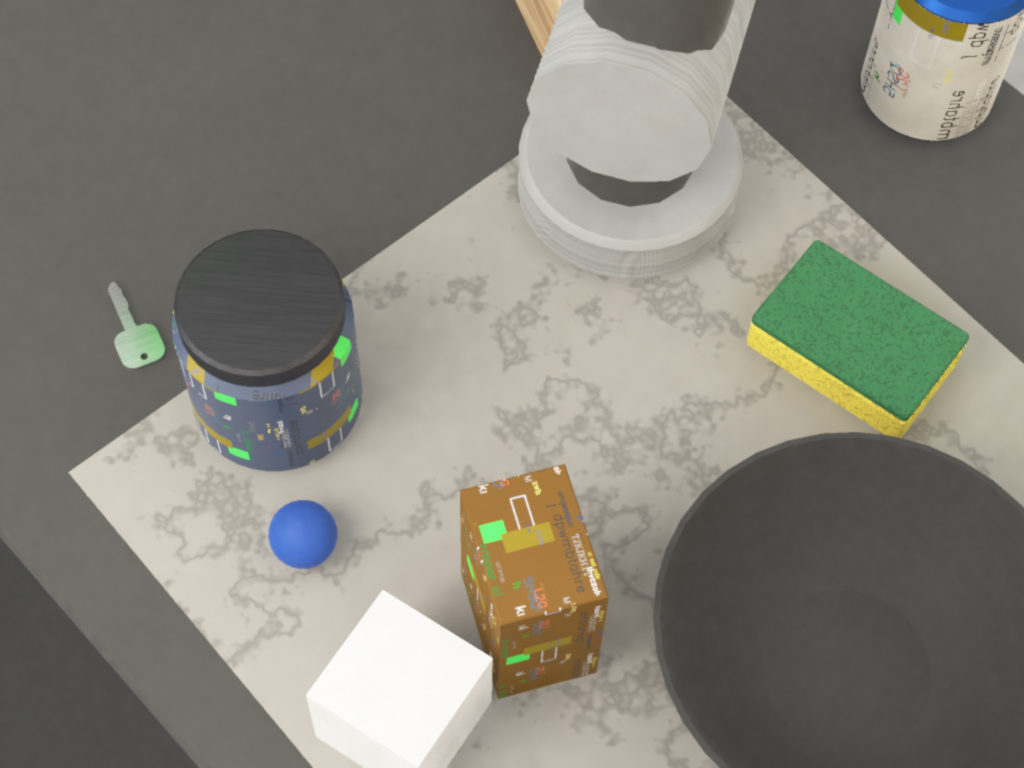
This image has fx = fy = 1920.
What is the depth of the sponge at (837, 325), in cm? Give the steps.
Physical span ≈ 9.5 cm
Edges: (777, 286), (936, 390)
Span in the image = √((936 - 777)² + (390 - 286)²) = 190 px
Distance = focal length × physical span / span in the image = 1920 × 9.5 / 190 = 96.0 cm
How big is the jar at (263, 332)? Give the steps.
Physical span ≈ 12.3 cm
Edges: (249, 230), (284, 470)
Span in the image = √((284 - 249)² + (470 - 230)²) = 243 px
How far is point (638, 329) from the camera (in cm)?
99.9
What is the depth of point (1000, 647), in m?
0.897
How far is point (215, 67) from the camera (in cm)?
107.4
